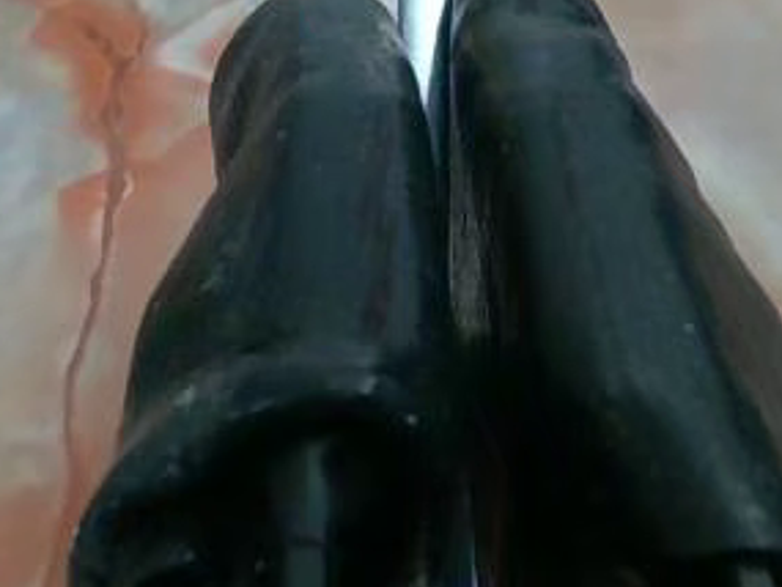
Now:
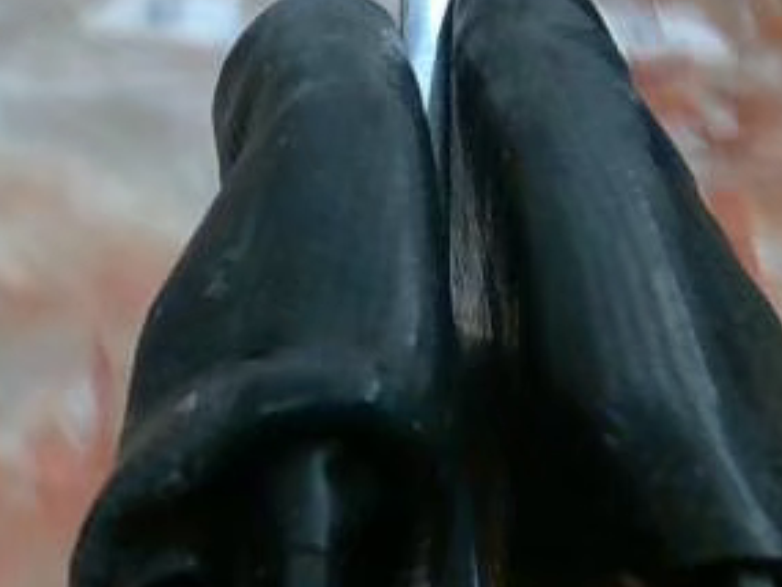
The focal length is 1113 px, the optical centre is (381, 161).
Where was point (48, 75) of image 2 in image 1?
out of view
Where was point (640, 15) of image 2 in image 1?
out of view
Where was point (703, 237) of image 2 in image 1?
on the gripper
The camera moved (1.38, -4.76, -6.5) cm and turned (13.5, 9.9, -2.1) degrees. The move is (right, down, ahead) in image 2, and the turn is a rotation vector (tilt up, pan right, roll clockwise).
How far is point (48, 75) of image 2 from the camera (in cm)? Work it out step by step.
Same point in image 1: out of view, so can't triangulate
Depth by eye ≈ 60.0 cm
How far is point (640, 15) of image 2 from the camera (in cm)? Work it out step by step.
Same point in image 1: out of view, so can't triangulate
Depth by eye ≈ 74.4 cm
